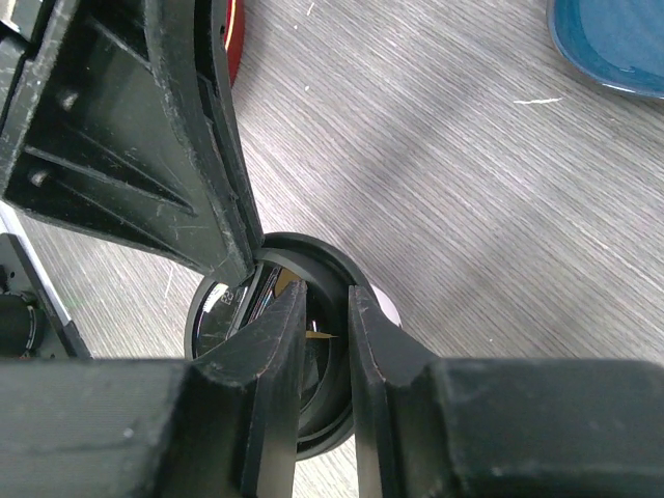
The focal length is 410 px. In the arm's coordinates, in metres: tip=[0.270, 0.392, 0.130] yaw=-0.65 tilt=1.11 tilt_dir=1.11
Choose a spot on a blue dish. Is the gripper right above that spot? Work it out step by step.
Blue dish: at (612, 40)
Where the gripper would land: (326, 297)
Error right in the image ≈ 0.131 m
Error up in the image ≈ 0.146 m
Image right, in the arm's axes = (cos(yaw), sin(yaw)) = (cos(-0.65), sin(-0.65)) = (0.796, -0.605)
Image up, in the arm's axes = (-sin(yaw), cos(yaw)) = (0.605, 0.796)
Move = error right · image right + error up · image up = 0.131 · (0.796, -0.605) + 0.146 · (0.605, 0.796) = (0.193, 0.037) m
New position = tip + move = (0.270, 0.392) + (0.193, 0.037) = (0.463, 0.429) m
Distance to move = √(0.193² + 0.037²) = 0.197 m
Lined up (within 0.02 m)? 0.197 ≥ 0.02, so no
